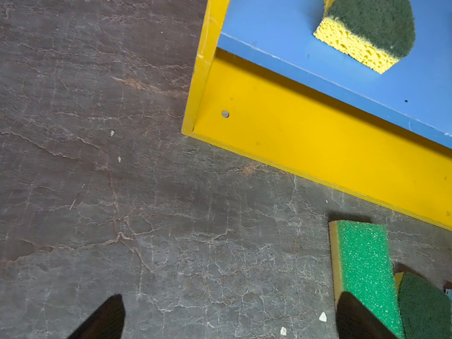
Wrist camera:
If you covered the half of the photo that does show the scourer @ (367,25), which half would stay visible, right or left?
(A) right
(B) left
(B) left
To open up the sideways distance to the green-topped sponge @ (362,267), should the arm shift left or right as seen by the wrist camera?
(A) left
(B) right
(A) left
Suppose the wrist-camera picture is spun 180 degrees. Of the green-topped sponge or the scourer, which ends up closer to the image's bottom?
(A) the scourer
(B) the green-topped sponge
(A) the scourer
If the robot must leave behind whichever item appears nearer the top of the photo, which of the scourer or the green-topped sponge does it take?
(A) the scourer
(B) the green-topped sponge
(B) the green-topped sponge
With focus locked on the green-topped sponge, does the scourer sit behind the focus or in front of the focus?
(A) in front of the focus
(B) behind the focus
(A) in front of the focus
